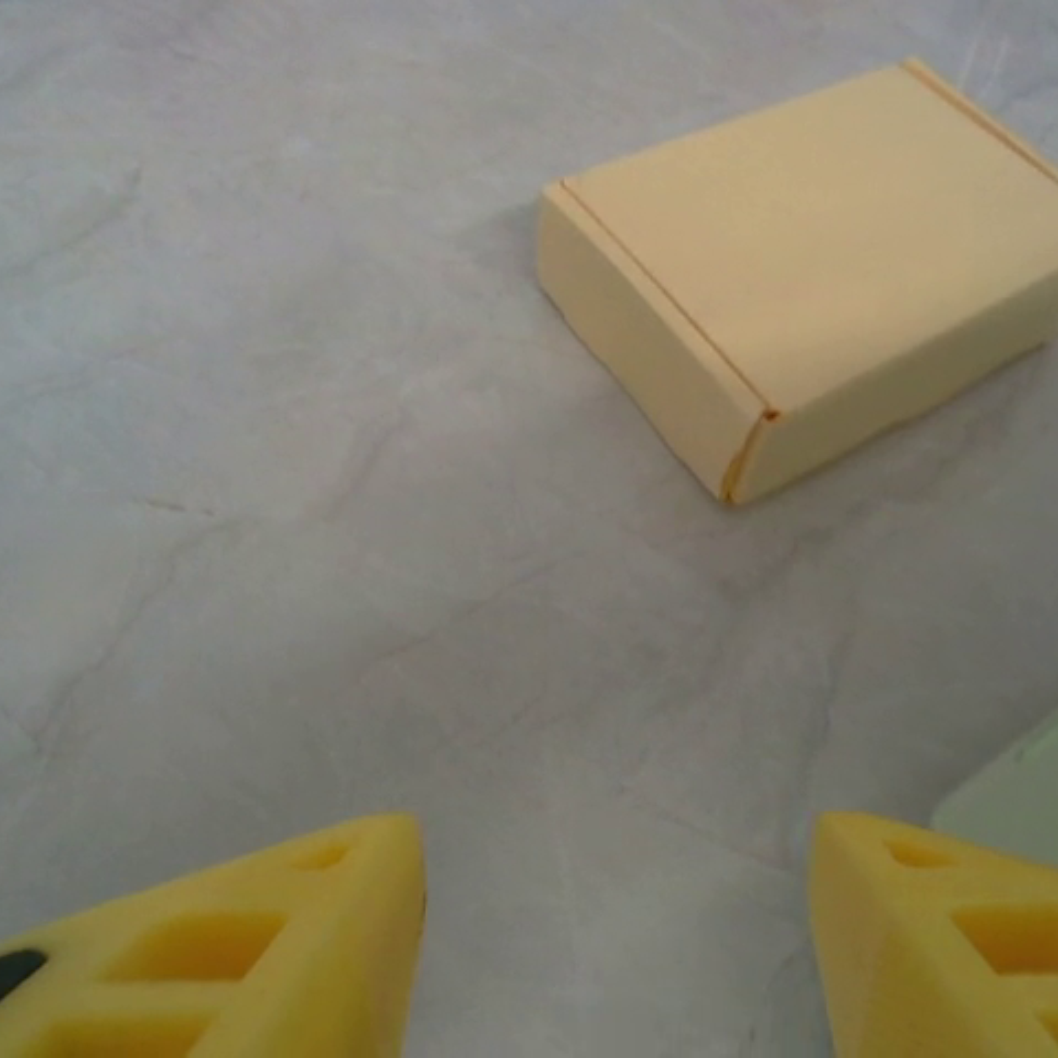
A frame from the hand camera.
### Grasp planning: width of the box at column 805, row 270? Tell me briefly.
Approximately 4.3 in.

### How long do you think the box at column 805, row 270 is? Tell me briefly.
close to 6.2 in

